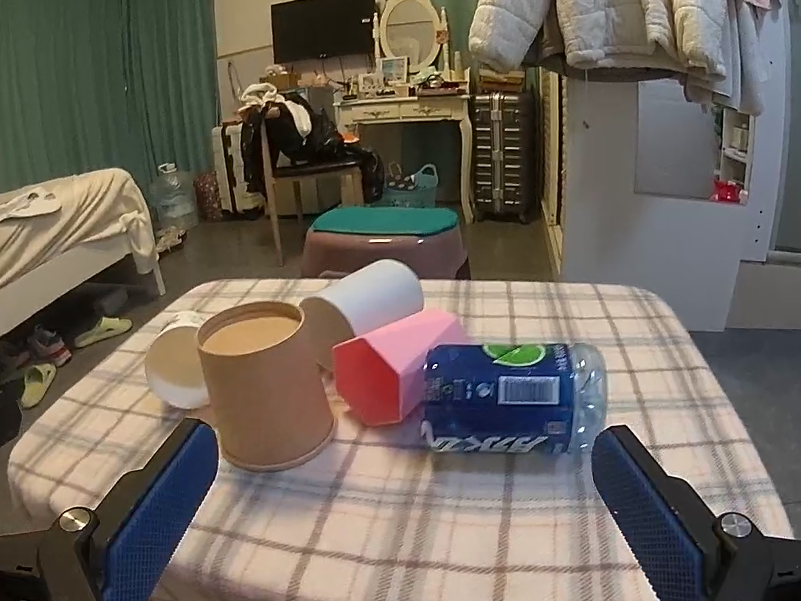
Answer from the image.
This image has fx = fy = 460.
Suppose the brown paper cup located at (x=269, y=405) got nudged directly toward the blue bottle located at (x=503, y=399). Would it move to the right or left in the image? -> right
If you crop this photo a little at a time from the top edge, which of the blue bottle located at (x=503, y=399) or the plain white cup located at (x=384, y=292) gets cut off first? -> the plain white cup
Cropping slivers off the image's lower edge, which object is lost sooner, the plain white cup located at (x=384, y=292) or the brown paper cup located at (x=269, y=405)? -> the brown paper cup
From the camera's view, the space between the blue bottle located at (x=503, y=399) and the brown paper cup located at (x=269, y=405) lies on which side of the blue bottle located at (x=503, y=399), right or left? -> left
